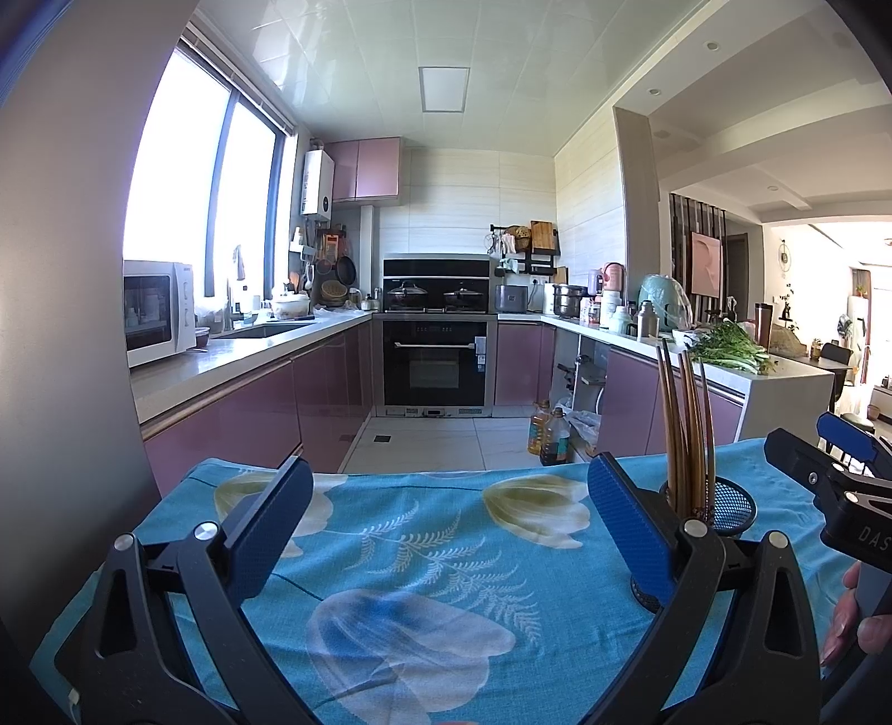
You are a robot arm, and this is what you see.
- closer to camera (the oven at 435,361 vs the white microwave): the white microwave
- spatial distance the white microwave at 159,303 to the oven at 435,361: 6.6 ft
